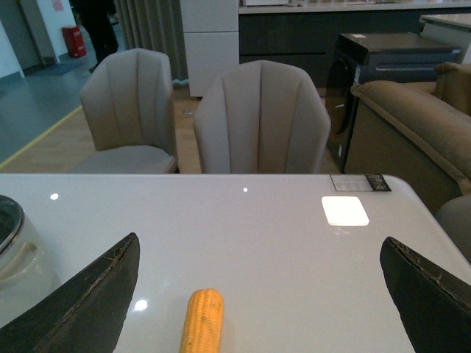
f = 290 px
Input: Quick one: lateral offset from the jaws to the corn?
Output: 5.0 centimetres to the left
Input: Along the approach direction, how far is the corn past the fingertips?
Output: 15.6 centimetres
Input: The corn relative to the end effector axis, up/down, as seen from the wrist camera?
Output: 27.2 centimetres down
